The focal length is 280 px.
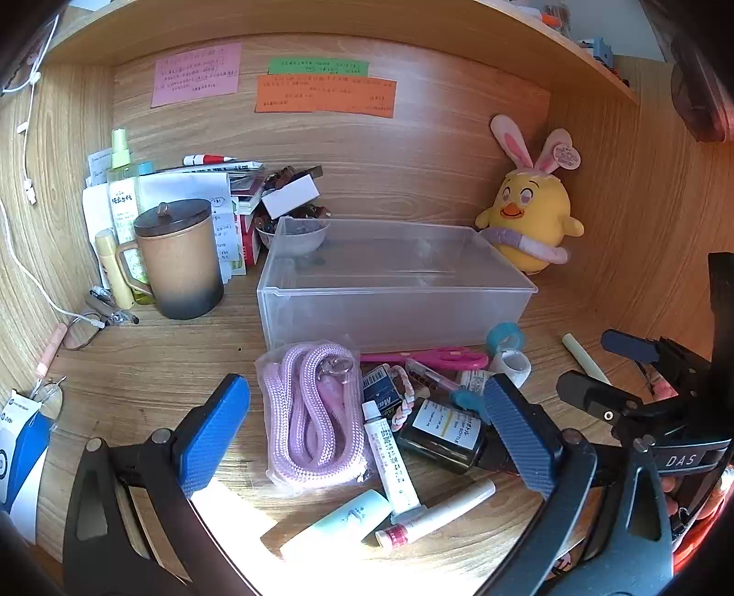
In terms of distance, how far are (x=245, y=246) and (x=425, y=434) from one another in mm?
295

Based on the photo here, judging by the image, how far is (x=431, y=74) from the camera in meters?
0.343

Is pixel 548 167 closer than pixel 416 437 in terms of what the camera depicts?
No

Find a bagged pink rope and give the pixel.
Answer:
(312,412)

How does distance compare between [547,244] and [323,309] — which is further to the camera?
[547,244]

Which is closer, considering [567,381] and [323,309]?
[567,381]

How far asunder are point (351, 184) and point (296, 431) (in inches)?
15.61

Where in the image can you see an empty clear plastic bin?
[395,284]

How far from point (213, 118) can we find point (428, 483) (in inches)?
22.27

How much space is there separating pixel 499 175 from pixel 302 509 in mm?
546

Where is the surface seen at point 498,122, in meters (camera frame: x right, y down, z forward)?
(0.234, -0.308, 0.383)

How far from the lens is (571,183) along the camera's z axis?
1.257 feet

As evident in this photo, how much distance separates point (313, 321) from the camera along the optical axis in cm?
22.4

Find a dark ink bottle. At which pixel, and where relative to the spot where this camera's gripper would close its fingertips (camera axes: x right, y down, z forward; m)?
[443, 433], offset (0.048, 0.048, 0.022)

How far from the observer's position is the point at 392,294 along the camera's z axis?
0.749 ft

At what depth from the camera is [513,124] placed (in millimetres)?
383

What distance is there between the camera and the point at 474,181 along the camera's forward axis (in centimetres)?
44.7

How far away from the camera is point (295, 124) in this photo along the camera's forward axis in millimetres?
385

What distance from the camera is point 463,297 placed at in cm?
23.9

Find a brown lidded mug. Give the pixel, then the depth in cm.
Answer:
(179, 261), 23.2 cm

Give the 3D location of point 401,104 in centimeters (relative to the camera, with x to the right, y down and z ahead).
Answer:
(5.8, -31.2, 37.5)
